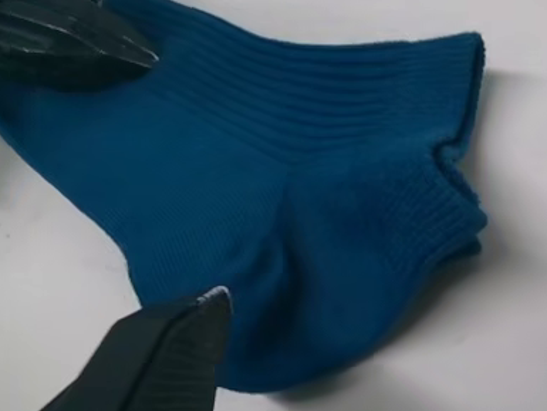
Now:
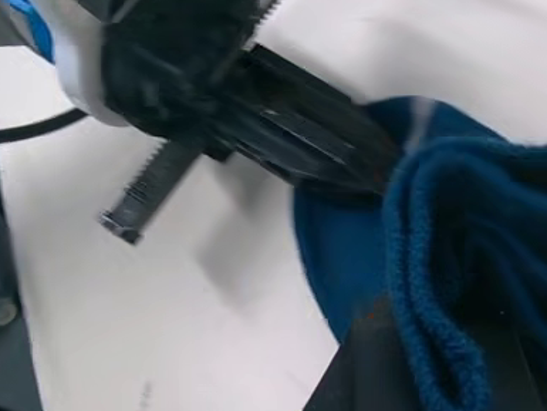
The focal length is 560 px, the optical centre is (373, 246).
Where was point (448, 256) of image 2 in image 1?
moved
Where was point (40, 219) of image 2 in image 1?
out of view
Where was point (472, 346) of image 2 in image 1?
on the gripper
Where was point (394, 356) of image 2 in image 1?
on the gripper
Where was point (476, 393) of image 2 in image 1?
on the gripper
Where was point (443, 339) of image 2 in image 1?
on the gripper
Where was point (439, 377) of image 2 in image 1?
on the gripper
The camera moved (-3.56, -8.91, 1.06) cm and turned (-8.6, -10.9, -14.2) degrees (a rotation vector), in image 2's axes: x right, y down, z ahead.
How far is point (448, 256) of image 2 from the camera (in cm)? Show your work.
In image 1: it moved, so can't triangulate
Depth by eye ~ 8.1 cm
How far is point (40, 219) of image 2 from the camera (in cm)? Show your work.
In image 1: out of view, so can't triangulate
Depth by eye ~ 30.2 cm
